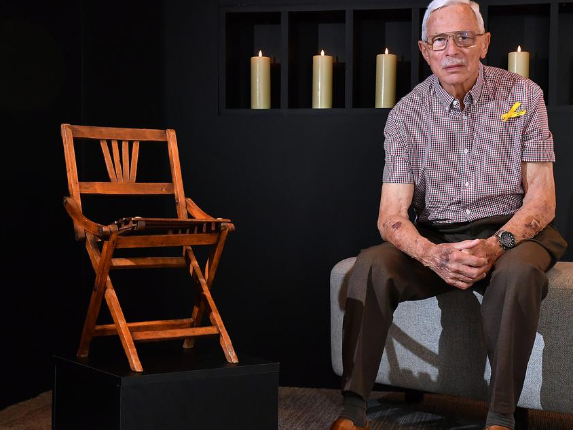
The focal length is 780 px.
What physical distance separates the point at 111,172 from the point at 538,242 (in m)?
1.17

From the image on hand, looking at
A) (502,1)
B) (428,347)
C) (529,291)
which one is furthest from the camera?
(502,1)

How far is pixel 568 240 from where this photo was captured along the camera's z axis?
2.82 m

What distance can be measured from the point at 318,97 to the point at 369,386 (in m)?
1.30

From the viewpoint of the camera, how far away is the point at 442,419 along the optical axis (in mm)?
2500

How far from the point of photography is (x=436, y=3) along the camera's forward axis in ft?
7.60

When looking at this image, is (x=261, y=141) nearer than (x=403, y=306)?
No

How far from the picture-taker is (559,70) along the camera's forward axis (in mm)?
2958

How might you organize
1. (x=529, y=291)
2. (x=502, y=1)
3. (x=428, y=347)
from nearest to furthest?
1. (x=529, y=291)
2. (x=428, y=347)
3. (x=502, y=1)

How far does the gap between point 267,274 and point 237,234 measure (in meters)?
0.20

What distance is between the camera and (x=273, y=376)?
1.79m

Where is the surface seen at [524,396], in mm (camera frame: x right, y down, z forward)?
(640, 487, 2090)

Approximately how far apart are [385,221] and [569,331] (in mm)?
594

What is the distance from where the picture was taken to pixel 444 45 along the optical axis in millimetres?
2284

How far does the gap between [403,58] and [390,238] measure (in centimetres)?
112

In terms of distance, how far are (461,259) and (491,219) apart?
294 millimetres

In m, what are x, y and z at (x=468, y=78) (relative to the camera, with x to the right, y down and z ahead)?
(0.53, -0.40, 2.30)

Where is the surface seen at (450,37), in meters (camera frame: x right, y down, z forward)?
(0.48, -0.51, 2.27)

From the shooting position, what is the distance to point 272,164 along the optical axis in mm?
3029

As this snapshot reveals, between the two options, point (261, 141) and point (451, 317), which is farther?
point (261, 141)

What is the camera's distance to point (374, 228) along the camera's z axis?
296cm

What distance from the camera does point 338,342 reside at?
2.42 meters

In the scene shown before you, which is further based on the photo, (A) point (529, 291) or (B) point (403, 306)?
(B) point (403, 306)
